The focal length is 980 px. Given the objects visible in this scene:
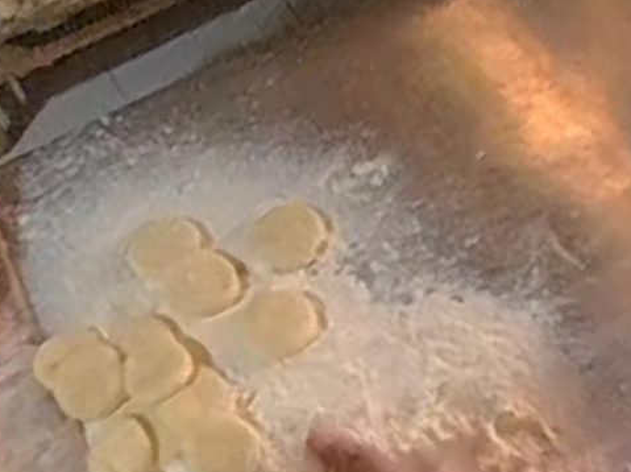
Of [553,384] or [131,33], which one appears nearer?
[553,384]

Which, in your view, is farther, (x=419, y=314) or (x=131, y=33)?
(x=131, y=33)

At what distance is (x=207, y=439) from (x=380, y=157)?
269 mm

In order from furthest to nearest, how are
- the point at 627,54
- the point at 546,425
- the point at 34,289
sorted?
1. the point at 627,54
2. the point at 34,289
3. the point at 546,425

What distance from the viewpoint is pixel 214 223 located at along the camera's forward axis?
2.483ft

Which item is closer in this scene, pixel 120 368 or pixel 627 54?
pixel 120 368

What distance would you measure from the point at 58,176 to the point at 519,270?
14.51 inches

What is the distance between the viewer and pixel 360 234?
2.444 ft

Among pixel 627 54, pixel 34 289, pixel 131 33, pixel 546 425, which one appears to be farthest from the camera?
pixel 131 33

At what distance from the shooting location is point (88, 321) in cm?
71.0

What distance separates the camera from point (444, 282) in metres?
0.72

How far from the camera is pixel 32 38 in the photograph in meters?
1.72

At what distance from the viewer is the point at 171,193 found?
773mm

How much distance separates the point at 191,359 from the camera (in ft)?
2.26

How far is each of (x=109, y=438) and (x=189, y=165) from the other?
0.756 feet

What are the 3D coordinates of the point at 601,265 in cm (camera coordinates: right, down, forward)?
(20.9, 2.2, 72.1)

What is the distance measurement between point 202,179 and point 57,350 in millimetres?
177

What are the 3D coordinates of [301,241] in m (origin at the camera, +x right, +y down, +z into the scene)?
(-0.011, 0.004, 0.742)

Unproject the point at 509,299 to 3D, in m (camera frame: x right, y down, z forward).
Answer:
(0.139, 0.046, 0.709)

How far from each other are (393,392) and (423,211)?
0.505ft

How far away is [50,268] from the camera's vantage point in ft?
2.46

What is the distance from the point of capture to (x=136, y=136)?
2.618 ft

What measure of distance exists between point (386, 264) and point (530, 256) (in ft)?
0.34
